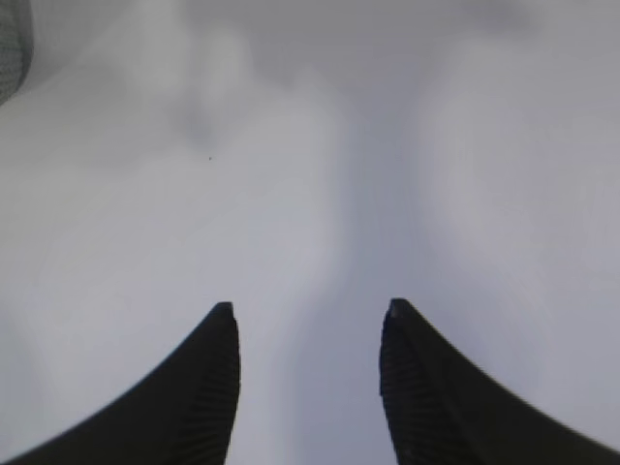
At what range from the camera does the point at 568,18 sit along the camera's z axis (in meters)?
0.234

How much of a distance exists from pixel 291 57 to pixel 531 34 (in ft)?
0.395

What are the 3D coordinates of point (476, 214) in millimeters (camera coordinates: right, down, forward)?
(90, 0, 263)

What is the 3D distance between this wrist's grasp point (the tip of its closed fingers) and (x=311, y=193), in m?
0.151

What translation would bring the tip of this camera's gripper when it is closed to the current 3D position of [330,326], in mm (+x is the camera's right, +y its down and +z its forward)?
(12, 42, 167)

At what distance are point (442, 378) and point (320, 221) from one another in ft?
0.629

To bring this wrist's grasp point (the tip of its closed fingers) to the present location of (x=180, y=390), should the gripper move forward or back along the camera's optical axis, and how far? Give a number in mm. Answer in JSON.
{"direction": "back", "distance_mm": 42}

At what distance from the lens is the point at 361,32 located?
244 millimetres

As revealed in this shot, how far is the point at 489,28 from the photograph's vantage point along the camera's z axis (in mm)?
238

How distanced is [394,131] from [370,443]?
0.649ft

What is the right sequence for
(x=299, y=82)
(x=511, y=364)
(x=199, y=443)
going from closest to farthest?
(x=199, y=443), (x=299, y=82), (x=511, y=364)

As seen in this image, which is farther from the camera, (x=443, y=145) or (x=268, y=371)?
(x=268, y=371)

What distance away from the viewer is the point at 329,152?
0.856ft

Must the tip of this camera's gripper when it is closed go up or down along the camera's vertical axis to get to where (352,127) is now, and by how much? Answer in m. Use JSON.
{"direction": "up", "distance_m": 0.073}

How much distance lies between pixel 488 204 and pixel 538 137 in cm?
4.3

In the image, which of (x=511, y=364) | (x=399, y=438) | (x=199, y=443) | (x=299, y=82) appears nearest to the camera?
(x=199, y=443)

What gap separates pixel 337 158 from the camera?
26.1cm

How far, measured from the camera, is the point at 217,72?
25.6 centimetres

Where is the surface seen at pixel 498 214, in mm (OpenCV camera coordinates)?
(102, 0, 262)

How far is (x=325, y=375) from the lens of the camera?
29.6 centimetres

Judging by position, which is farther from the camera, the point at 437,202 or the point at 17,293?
the point at 17,293

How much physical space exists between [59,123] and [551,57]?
265mm

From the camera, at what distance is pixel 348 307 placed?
0.930ft

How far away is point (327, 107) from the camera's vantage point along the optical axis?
255 mm

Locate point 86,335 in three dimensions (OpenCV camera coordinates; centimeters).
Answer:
(-14.3, 7.7, 30.4)

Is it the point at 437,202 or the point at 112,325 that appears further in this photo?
the point at 112,325

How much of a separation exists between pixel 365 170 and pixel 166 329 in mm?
159
